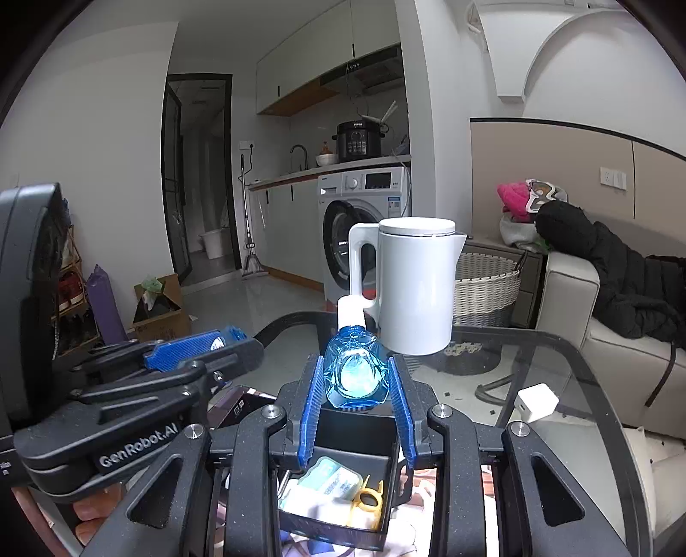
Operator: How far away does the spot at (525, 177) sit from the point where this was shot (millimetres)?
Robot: 1145 millimetres
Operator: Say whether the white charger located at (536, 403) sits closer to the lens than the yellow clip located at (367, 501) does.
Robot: No
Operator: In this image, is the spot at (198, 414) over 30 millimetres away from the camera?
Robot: Yes
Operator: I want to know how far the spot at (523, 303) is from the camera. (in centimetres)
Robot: 104.1 centimetres
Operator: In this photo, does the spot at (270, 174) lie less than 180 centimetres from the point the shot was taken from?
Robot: No
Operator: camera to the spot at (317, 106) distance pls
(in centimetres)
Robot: 200.4 centimetres
